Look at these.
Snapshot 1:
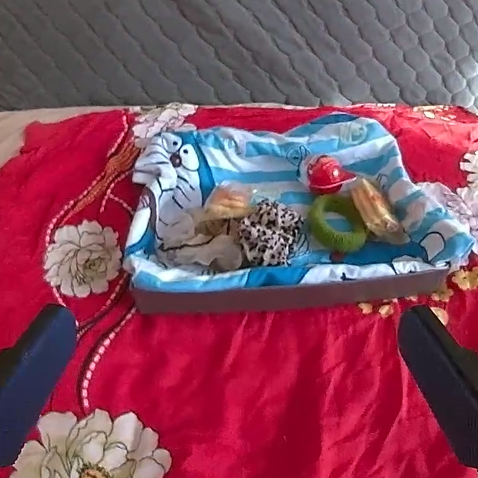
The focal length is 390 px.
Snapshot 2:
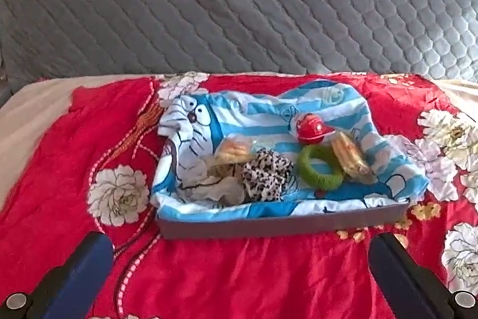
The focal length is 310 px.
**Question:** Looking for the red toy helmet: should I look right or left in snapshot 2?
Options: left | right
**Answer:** right

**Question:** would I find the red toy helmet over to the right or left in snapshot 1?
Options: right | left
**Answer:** right

